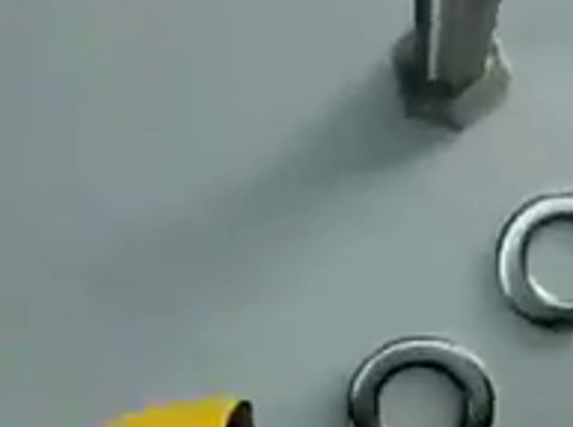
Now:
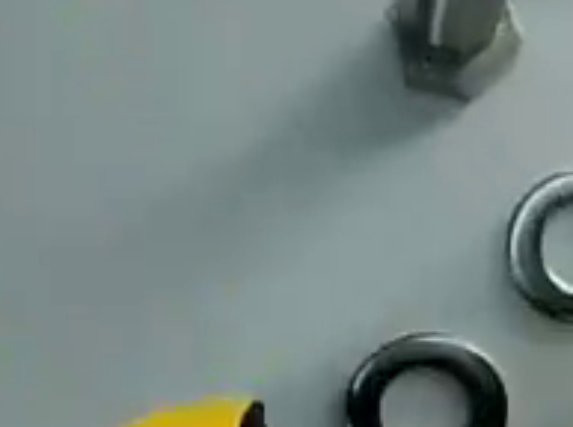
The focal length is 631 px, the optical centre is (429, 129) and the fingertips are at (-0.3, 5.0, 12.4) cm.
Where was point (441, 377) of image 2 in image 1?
[434, 378]
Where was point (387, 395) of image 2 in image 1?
[384, 395]
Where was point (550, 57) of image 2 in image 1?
[540, 91]
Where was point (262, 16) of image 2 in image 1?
[275, 54]
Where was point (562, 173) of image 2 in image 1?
[548, 195]
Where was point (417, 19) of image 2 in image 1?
[416, 58]
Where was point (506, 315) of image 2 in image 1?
[495, 323]
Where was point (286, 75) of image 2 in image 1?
[296, 107]
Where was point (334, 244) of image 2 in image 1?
[337, 258]
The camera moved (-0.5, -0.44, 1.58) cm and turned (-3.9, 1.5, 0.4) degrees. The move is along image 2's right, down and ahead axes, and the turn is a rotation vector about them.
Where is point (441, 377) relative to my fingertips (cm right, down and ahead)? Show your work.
In image 1: (434, 378)
Lens distortion: noticeable, but triangulation still works here
With the camera's turn undone = (434, 378) rotated by (3.9, -1.5, -0.4) degrees = (419, 330)
Disparity in y = 330 - 377 = -47 px
Pixels from centre = 330 - 129 = 201 px
Depth = (focal length * move down - pixels from centre * move ahead) / disparity = (631 * (-0.44) - 201 * 1.58) / (-47) = (-277.64 - 317.58) / (-47) = -595.22 / (-47) = 12.7 cm
Right of the camera ≈ 0.3 cm
Down from the camera ≈ 5.3 cm
Offset = (right, down, depth) - fingertips = (0.3, 5.3, 12.7) - (-0.3, 5.0, 12.4) = (0.6, 0.3, 0.3) cm
Is that point where the fingertips would close? yes
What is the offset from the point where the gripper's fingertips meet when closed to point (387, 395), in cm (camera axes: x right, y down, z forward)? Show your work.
In image 1: (384, 395)
Lens distortion: noticeable, but triangulation still works here
With the camera's turn undone = (384, 395) rotated by (3.9, -1.5, -0.4) degrees = (370, 347)
Disparity in y = 347 - 395 = -48 px
Pixels from centre = 347 - 129 = 218 px
Depth = (focal length * move down - pixels from centre * move ahead) / disparity = (631 * (-0.44) - 218 * 1.58) / (-48) = (-277.64 - 344.44) / (-48) = -622.08 / (-48) = 13.0 cm
Right of the camera ≈ -0.9 cm
Down from the camera ≈ 5.9 cm
Offset = (right, down, depth) - fingertips = (-0.9, 5.9, 13.0) - (-0.3, 5.0, 12.4) = (-0.6, 0.9, 0.6) cm
Is that point where the fingertips would close? maybe
